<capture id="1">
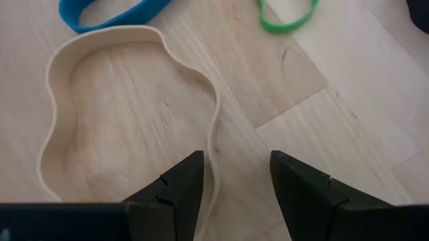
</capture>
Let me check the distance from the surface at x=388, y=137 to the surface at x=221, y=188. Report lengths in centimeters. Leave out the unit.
8.9
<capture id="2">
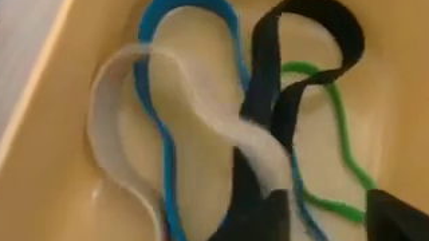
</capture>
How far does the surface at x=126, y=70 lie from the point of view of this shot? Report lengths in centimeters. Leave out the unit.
18.2
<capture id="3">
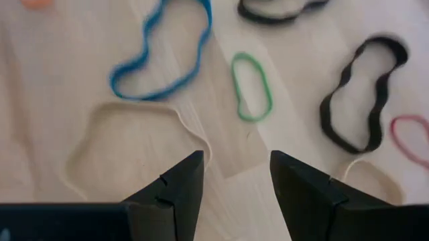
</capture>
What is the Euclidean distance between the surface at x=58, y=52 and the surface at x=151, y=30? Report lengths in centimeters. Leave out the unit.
8.8
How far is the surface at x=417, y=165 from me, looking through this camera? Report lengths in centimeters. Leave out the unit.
21.1
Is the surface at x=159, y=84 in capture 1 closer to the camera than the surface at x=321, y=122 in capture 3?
Yes
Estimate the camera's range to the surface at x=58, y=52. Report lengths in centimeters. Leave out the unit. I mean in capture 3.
20.1
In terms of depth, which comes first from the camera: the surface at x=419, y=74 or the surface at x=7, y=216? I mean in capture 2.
surface at x=7, y=216
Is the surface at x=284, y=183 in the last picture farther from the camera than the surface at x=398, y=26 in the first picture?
No
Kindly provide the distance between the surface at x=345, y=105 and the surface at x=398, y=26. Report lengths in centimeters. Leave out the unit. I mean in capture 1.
5.8
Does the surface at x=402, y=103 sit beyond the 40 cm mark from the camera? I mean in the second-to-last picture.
No
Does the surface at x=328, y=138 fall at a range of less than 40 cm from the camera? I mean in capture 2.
Yes
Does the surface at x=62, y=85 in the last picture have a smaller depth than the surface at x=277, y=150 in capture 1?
No
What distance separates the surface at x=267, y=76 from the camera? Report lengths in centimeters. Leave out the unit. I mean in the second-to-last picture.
16.9
